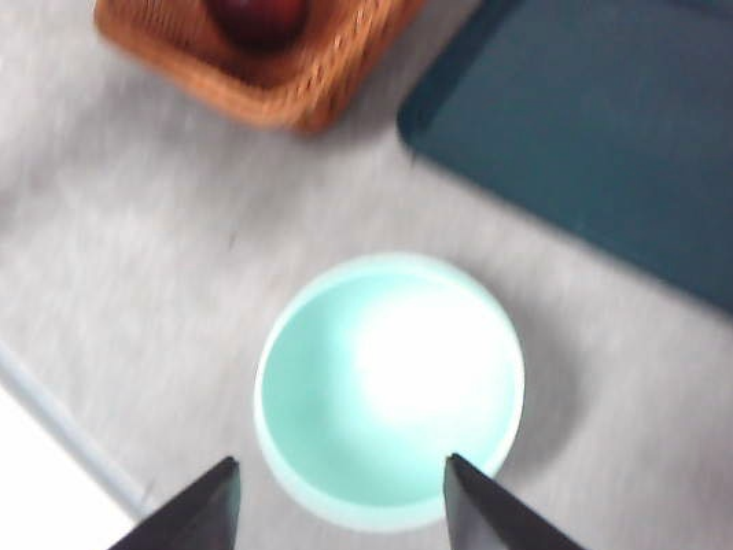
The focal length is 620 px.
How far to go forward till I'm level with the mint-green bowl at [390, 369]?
Approximately 19.9 centimetres
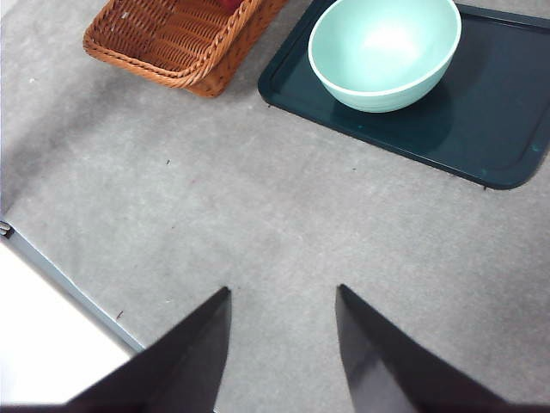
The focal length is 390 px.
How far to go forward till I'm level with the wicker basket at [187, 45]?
Approximately 40.0 centimetres
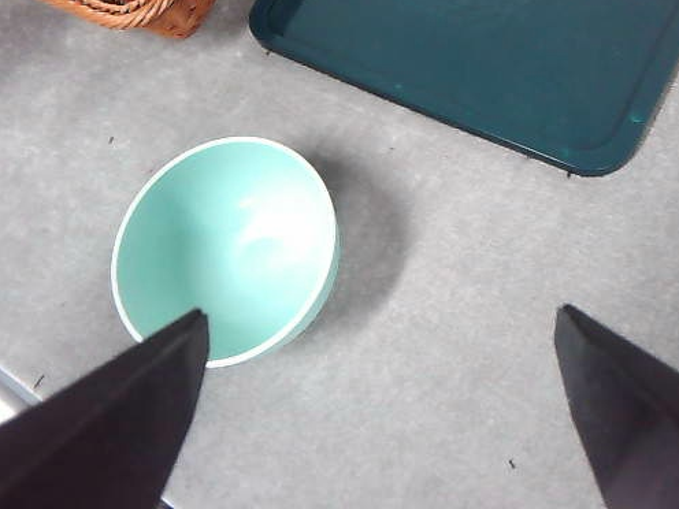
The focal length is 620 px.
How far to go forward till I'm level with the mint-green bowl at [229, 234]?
Approximately 23.6 centimetres
